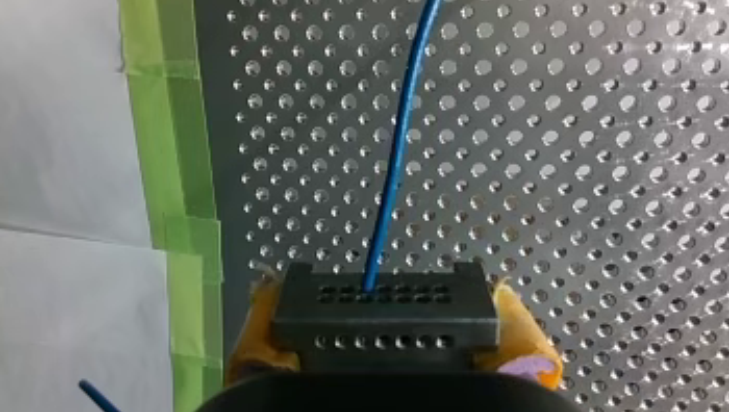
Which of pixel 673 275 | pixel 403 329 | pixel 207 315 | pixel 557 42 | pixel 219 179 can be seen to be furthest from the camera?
pixel 207 315

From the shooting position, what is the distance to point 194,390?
18.50 inches

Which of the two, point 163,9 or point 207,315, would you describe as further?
point 207,315

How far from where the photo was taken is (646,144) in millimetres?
355

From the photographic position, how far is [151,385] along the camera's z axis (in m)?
0.48

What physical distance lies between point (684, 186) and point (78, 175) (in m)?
0.39

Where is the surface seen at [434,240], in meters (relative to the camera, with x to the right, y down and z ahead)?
(0.044, 0.022, 0.397)

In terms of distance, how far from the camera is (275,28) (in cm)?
38.0

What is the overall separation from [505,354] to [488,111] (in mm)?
272

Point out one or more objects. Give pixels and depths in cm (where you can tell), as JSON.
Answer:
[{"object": "blue cable", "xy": [398, 142]}, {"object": "connector", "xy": [388, 306], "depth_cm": 11.7}]

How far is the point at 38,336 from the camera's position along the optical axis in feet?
1.63

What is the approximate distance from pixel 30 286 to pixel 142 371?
0.351 feet

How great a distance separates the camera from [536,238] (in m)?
0.39

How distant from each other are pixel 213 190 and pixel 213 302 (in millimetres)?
83

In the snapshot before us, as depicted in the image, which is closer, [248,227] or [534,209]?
[534,209]

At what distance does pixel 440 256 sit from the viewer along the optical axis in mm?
402

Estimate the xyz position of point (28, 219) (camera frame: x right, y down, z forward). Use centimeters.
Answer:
(-24.5, 1.0, 46.2)

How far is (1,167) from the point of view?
45.4 cm
